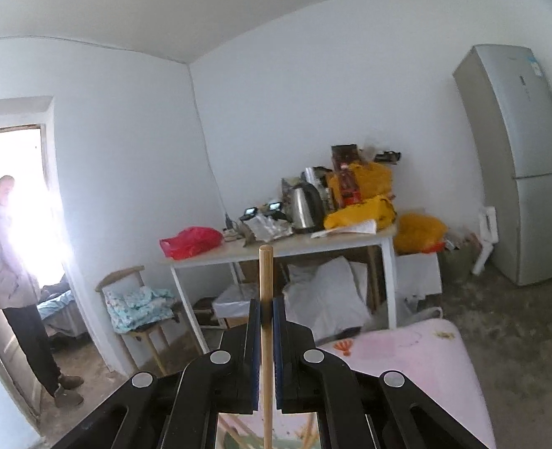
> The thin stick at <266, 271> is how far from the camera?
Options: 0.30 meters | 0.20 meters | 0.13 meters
0.13 meters
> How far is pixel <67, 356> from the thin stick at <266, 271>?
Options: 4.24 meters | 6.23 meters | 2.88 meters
2.88 meters
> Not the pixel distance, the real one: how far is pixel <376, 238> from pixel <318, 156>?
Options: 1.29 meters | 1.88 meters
1.29 meters
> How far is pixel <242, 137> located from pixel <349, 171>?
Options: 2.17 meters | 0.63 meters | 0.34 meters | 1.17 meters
1.17 meters
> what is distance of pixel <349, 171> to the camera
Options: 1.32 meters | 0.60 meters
1.32 meters
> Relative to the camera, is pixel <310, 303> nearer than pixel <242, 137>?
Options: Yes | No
Yes
